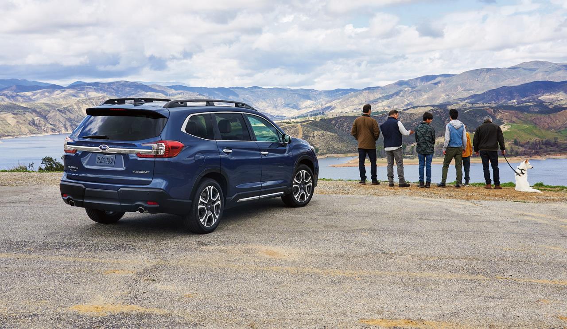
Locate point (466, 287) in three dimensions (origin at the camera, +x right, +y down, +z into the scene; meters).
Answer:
(1.72, 1.16, 4.37)

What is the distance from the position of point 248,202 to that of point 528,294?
4.28 meters

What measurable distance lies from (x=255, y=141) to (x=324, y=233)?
1904mm

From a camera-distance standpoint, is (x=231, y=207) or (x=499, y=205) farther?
(x=499, y=205)

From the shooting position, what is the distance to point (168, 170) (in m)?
5.85

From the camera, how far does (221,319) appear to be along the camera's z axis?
11.6 feet

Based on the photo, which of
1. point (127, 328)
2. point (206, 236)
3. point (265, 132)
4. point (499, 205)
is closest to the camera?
point (127, 328)

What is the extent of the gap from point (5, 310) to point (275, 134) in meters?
5.19

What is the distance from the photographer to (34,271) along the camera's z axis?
184 inches

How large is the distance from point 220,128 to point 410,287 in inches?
145

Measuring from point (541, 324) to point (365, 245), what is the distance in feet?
8.67

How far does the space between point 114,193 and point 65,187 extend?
910 mm

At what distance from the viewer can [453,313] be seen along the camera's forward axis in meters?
3.71

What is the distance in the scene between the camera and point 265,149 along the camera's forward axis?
7684 millimetres

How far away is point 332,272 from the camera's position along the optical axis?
15.7 feet

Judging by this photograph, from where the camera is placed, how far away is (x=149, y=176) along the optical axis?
5805 millimetres

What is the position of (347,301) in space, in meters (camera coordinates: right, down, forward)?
(0.54, 1.17, 3.94)

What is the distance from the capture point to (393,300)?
13.1ft

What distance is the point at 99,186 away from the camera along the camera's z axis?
5930mm

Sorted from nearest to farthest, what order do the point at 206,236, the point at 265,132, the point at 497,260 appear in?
1. the point at 497,260
2. the point at 206,236
3. the point at 265,132

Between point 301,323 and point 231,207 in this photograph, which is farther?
point 231,207

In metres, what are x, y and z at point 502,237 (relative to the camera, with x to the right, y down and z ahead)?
(3.12, 1.04, 6.59)

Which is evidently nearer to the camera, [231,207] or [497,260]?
[497,260]
